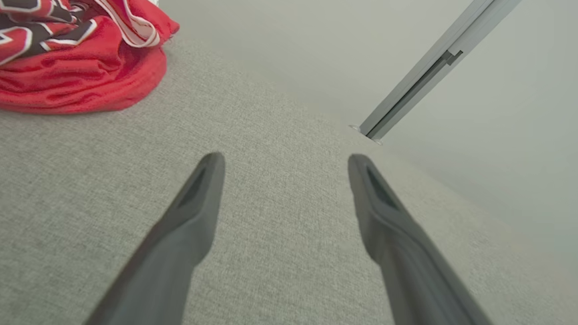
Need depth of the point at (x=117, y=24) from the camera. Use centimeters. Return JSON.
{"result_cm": 23.9}
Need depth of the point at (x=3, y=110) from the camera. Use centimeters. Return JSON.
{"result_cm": 19.4}
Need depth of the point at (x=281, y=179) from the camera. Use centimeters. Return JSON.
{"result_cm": 28.1}
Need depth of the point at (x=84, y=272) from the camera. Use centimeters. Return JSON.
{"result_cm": 16.5}
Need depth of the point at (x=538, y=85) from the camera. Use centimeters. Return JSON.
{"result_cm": 65.5}
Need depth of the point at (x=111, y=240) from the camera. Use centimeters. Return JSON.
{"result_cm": 18.1}
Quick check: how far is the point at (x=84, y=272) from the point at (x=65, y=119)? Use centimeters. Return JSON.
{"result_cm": 10.4}
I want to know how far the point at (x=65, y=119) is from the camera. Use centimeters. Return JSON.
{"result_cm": 21.2}
